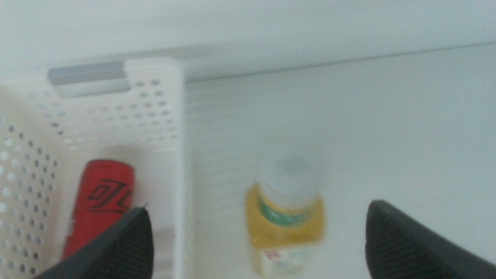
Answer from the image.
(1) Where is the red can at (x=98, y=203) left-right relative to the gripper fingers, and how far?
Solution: The side-to-side move that centers the gripper on the red can at (x=98, y=203) is 0.154 m to the left.
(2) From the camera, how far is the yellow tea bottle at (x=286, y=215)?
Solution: The distance from the camera to the yellow tea bottle at (x=286, y=215) comes out to 0.225 m.
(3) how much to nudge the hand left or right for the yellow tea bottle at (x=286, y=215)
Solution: The lateral move that lines the hand up with the yellow tea bottle at (x=286, y=215) is 0.020 m to the right.
